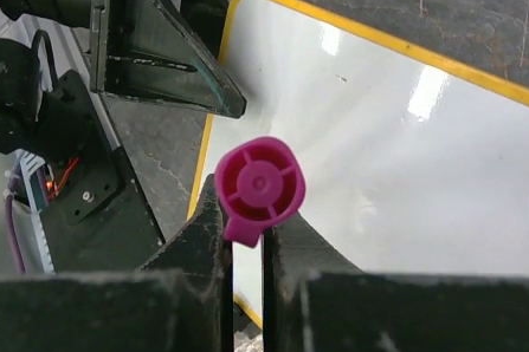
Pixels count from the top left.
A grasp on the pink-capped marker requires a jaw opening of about 0.017 meters.
